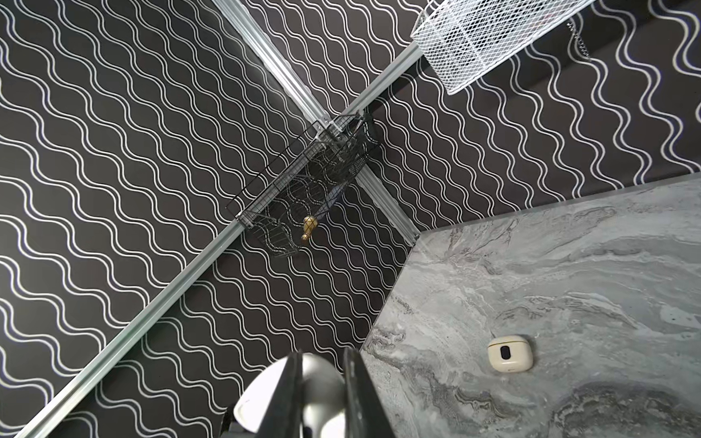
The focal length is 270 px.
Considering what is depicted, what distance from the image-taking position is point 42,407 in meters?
0.358

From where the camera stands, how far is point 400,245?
2.881ft

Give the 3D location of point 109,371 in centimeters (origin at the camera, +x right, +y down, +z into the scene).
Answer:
(-40.1, 23.8, 41.1)

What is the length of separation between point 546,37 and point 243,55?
0.643 metres

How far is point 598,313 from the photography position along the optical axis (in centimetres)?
38.7

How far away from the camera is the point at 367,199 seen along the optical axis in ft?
2.739

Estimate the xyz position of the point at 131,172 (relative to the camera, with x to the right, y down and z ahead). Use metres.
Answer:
(-0.421, -0.082, 0.472)

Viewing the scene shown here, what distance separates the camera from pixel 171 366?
464 mm

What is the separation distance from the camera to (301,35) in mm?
652

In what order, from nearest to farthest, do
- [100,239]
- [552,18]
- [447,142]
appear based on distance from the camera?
[552,18], [100,239], [447,142]

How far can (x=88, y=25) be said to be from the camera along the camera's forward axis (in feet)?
1.538

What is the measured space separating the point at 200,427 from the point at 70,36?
2.389 feet

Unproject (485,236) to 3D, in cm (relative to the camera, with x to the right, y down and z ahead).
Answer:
(29.8, 3.6, 63.6)

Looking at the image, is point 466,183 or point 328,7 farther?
point 466,183

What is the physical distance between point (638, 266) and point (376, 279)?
51.1 centimetres

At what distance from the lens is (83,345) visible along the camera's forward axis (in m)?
0.396

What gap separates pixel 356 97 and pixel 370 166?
0.654ft

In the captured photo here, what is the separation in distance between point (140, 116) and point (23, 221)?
0.253m

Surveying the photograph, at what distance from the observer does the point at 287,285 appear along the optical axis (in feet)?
2.057

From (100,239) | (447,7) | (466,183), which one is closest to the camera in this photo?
(447,7)

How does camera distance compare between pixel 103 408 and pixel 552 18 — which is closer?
pixel 552 18

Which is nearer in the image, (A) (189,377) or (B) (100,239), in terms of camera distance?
(B) (100,239)

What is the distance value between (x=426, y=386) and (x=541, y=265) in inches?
10.68
